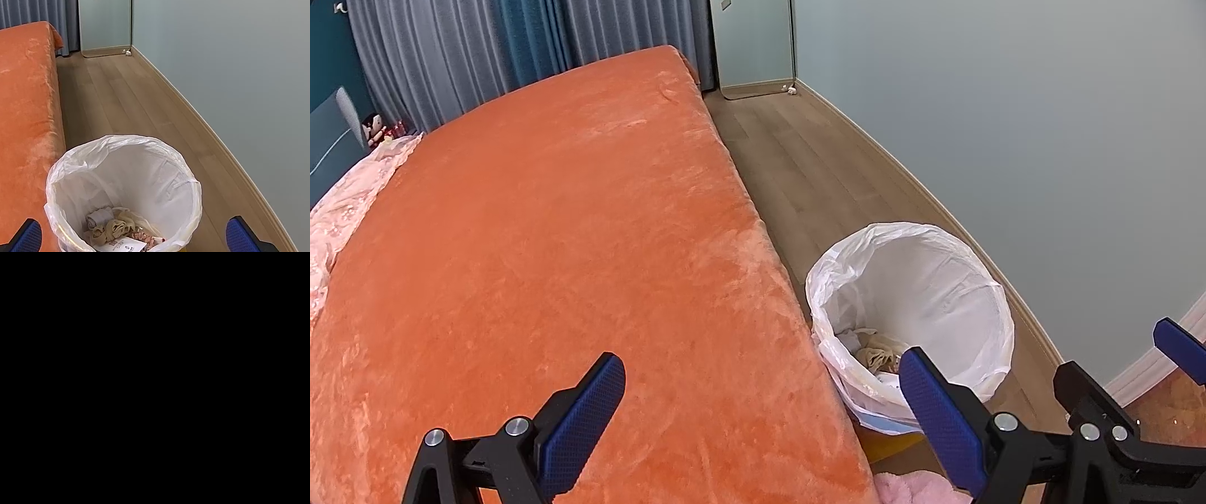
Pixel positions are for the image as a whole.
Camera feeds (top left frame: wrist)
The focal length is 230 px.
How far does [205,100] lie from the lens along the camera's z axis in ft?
4.224

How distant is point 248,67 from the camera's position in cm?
93.5

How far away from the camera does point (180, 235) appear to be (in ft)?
1.012

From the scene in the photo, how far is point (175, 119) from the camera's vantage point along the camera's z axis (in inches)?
55.66

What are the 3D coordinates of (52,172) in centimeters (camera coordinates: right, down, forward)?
(-17.1, 7.5, 34.9)

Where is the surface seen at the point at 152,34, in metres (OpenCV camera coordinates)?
(-0.004, -0.734, 1.733)

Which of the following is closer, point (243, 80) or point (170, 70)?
point (243, 80)

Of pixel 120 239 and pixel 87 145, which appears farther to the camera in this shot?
pixel 120 239

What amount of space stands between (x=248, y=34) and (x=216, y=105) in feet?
1.440

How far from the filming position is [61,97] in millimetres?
1472

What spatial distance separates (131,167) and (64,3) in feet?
6.092

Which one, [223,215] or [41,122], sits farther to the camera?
[223,215]

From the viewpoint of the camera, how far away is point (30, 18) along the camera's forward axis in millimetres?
1658

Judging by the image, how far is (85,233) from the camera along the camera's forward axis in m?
0.471

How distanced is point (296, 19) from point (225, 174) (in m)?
0.799

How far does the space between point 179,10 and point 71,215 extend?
1334mm

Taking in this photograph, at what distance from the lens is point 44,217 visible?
32.6cm
